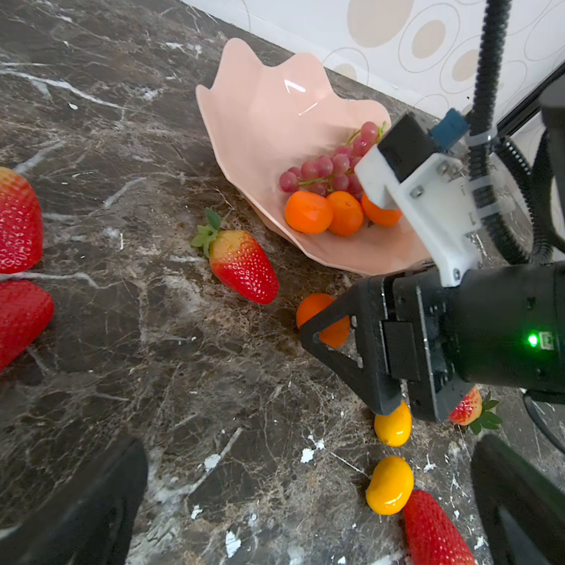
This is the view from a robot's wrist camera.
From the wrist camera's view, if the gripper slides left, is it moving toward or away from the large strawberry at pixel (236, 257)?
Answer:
toward
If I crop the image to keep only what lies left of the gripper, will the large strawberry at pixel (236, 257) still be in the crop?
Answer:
yes
